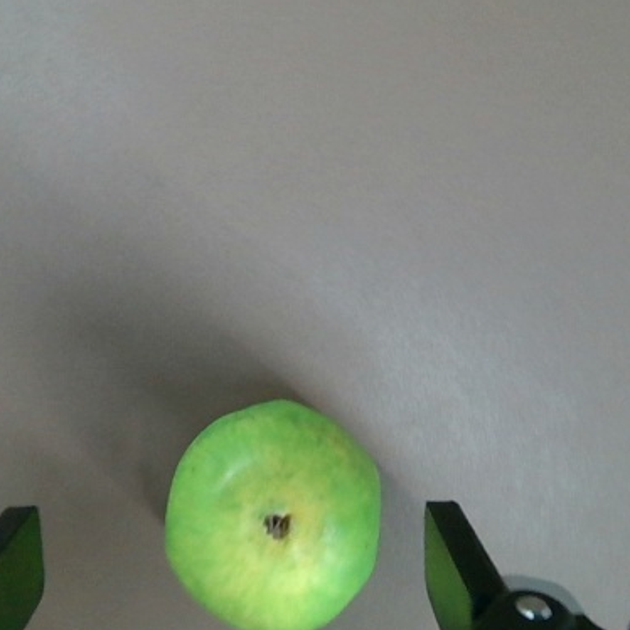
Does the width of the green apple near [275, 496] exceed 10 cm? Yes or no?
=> no
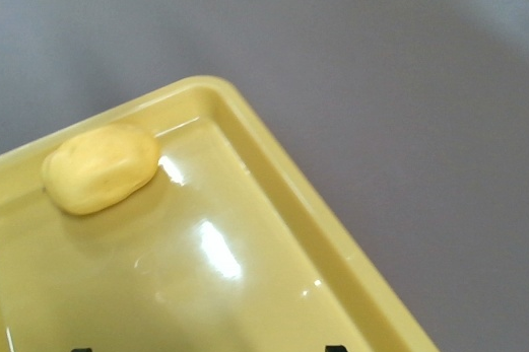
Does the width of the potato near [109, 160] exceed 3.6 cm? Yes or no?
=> yes
